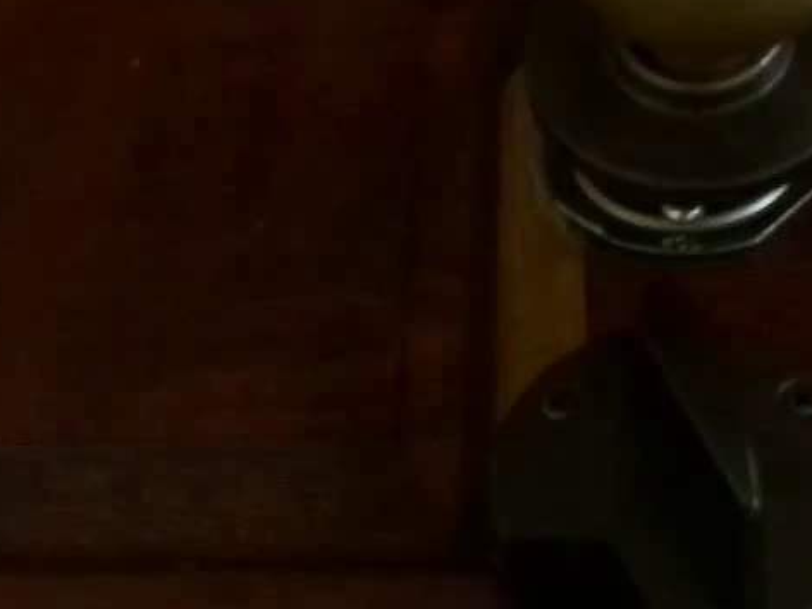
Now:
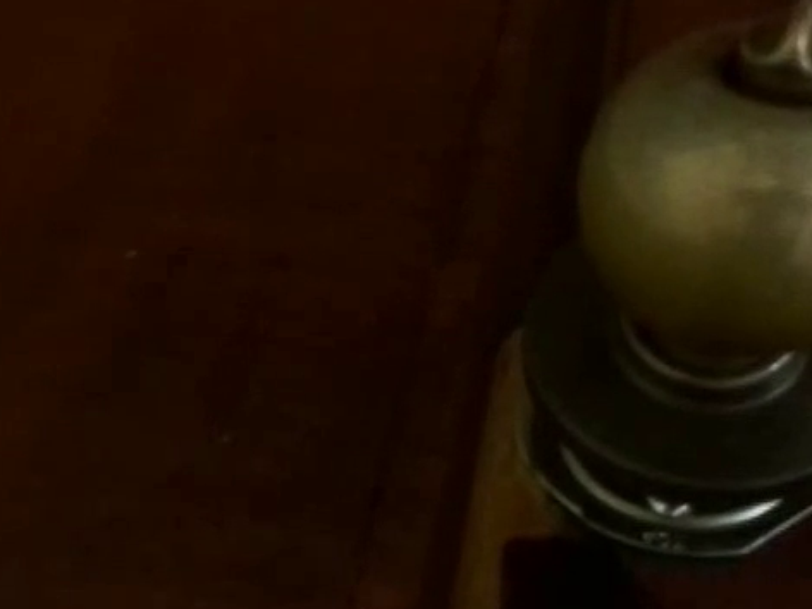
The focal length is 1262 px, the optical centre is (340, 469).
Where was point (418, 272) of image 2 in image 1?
[413, 31]
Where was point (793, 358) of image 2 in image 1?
[781, 50]
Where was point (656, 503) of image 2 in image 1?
[670, 210]
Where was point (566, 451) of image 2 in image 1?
[580, 177]
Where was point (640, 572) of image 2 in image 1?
[663, 276]
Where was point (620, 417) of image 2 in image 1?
[626, 135]
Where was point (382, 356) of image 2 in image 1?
[393, 120]
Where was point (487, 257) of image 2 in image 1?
[476, 3]
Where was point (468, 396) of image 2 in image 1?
[480, 143]
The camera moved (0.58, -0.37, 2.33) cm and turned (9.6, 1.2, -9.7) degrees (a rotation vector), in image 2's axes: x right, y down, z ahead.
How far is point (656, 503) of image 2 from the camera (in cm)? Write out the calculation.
In image 1: (670, 210)
Lens distortion: small
Without the rotation = (670, 210) rotated by (-9.6, -1.2, 9.7) degrees = (657, 480)
Parallax in y = 480 - 503 = -23 px
Pixels from centre = 480 - 469 = 11 px
Depth = (focal length · move down - pixels from centre · move ahead) / parallax = (1262 · (-0.37) - 11 · 2.33) / (-23) = (-466.94 - 25.63) / (-23) = -492.57 / (-23) = 21.4 cm
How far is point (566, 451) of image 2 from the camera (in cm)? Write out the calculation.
In image 1: (580, 177)
Lens distortion: small
Without the rotation = (580, 177) rotated by (-9.6, -1.2, 9.7) degrees = (575, 434)
Parallax in y = 434 - 451 = -17 px
Pixels from centre = 434 - 469 = -35 px
Depth = (focal length · move down - pixels from centre · move ahead) / parallax = (1262 · (-0.37) - (-35) · 2.33) / (-17) = (-466.94 - (-81.55)) / (-17) = -385.39 / (-17) = 22.7 cm
